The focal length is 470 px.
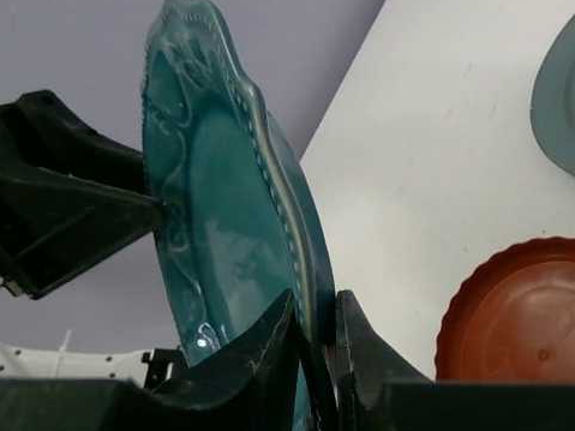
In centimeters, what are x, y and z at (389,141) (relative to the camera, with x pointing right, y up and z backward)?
(13.4, 9.7, -61.2)

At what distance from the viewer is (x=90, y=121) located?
2.416 ft

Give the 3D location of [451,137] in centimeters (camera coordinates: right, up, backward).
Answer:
(18.2, 8.6, -51.0)

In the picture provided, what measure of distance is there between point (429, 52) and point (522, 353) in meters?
0.431

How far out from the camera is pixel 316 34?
824 mm

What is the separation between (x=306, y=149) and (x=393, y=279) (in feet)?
1.253

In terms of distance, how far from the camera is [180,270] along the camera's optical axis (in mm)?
271

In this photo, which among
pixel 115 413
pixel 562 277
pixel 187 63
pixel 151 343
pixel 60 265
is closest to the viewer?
pixel 115 413

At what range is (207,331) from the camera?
0.262 m

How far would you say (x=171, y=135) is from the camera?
0.798 ft

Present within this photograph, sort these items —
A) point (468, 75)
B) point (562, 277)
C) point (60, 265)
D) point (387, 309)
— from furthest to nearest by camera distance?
point (468, 75), point (387, 309), point (562, 277), point (60, 265)

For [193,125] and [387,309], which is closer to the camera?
[193,125]

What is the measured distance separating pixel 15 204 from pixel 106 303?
61.3 cm

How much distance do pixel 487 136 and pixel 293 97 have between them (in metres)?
0.438

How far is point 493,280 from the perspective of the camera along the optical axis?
37.9 centimetres

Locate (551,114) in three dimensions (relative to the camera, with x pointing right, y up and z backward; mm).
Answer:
(227, 87, -387)

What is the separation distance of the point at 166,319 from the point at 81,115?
1.200 ft

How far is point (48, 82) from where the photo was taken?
705 mm

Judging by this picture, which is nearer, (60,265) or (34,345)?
(60,265)

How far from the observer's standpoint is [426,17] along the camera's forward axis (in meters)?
0.662

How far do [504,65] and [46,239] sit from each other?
457 millimetres

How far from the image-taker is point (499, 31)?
1.691ft

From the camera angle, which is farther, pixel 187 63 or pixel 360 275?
pixel 360 275
